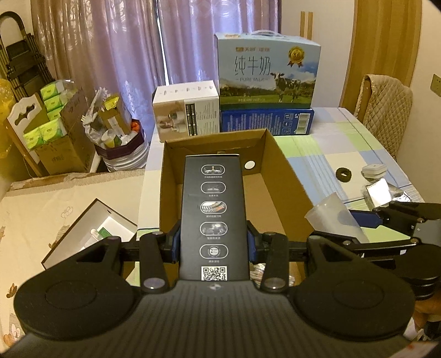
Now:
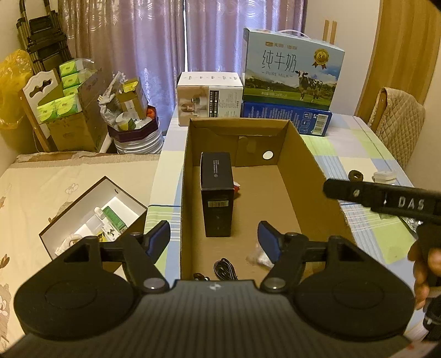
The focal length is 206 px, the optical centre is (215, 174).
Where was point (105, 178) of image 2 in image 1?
[97, 200]
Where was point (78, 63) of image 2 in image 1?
[59, 85]
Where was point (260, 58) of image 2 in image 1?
[232, 65]
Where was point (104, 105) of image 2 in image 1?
[88, 125]
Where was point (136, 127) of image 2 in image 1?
[122, 143]
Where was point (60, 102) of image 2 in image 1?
[44, 128]
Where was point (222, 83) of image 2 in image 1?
[198, 95]
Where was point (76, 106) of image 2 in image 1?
[60, 130]
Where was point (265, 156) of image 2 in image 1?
[246, 166]
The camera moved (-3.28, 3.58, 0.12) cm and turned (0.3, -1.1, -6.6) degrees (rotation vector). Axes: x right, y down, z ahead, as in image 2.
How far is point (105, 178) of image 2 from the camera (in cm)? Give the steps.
In image 1: (97, 200)
Lens distortion: too large to triangulate
Estimated depth: about 67.4 cm
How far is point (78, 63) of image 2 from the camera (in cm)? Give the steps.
In image 1: (59, 85)
Lens distortion: too large to triangulate
Estimated depth: about 92.7 cm
